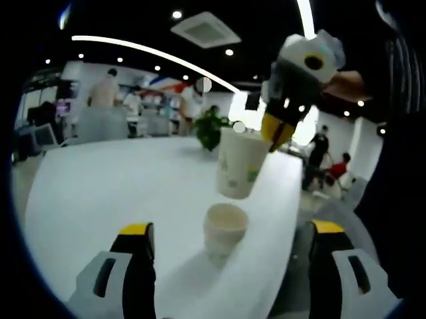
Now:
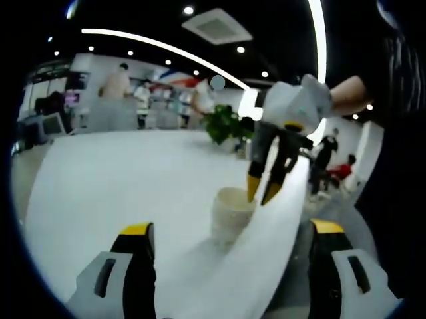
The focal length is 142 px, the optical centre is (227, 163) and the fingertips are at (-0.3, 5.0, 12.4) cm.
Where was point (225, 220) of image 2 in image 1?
[220, 234]
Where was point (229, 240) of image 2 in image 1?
[225, 254]
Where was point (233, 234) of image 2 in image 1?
[229, 247]
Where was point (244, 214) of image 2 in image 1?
[237, 229]
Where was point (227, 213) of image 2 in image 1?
[221, 229]
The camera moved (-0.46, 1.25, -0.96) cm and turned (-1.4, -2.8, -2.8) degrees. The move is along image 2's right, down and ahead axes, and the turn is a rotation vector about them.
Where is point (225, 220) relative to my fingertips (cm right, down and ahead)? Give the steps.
In image 1: (220, 234)
Lens distortion: small
With the camera's turn undone = (220, 234) rotated by (1.4, 2.8, 2.8) degrees = (224, 229)
Shift in y = 229 - 220 = 9 px, too small to triangulate
Depth by eye: about 20.7 cm
Right of the camera: about -0.3 cm
Down from the camera: about 8.8 cm
Offset = (right, down, depth) - fingertips = (-0.3, 8.8, 20.7) - (-0.3, 5.0, 12.4) = (0.0, 3.8, 8.3) cm
If I closed now, would that point be between the fingertips? no
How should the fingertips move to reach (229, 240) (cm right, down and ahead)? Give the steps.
In image 1: (225, 254)
Lens distortion: too large to triangulate
Depth by eye: about 23.1 cm
Right of the camera: about 0.4 cm
Down from the camera: about 14.1 cm
Offset = (right, down, depth) - fingertips = (0.4, 14.1, 23.1) - (-0.3, 5.0, 12.4) = (0.7, 9.1, 10.7) cm
If I closed now, would that point be between the fingertips? no
